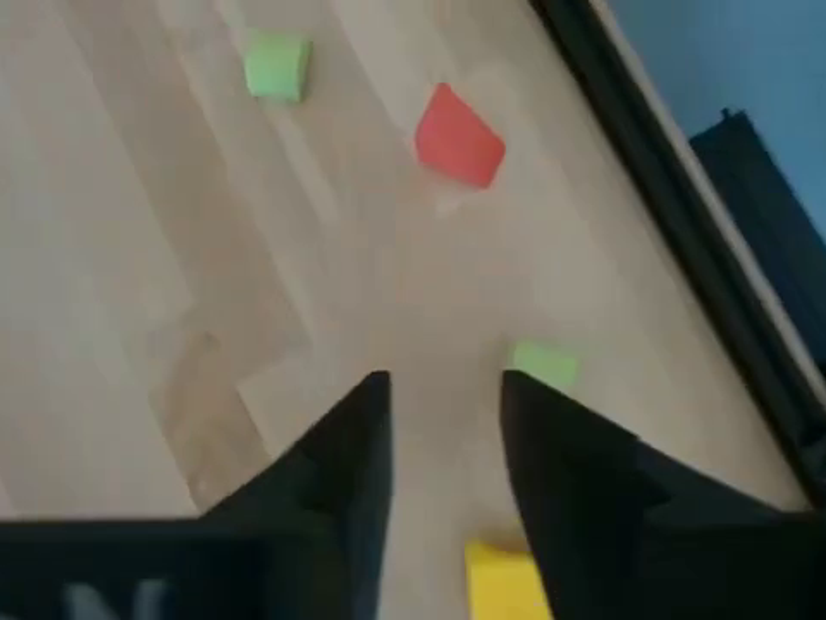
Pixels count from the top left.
**Set the gripper width for the red block @ (x=458, y=145): how wide is it?
A. 3 cm B. 8 cm C. 5 cm**
C

**If I'm looking through this camera, how far away is the red block @ (x=458, y=145)?
A. 20 cm B. 31 cm**
B

**How far does the green block @ (x=276, y=66) lie from the point of view of this shot?
A. 117 cm B. 75 cm C. 48 cm D. 31 cm**
D

